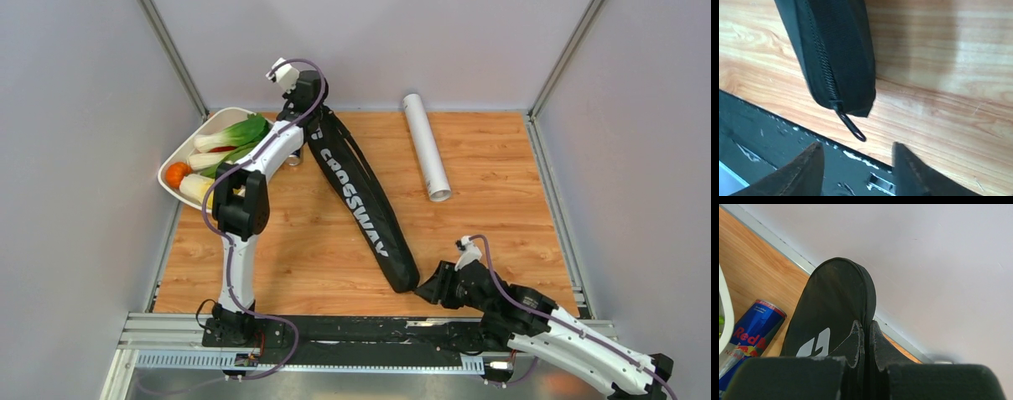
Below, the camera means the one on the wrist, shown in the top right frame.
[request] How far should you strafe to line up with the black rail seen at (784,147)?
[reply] left by 8.1 centimeters
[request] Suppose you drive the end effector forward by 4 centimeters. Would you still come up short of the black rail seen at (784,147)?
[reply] yes
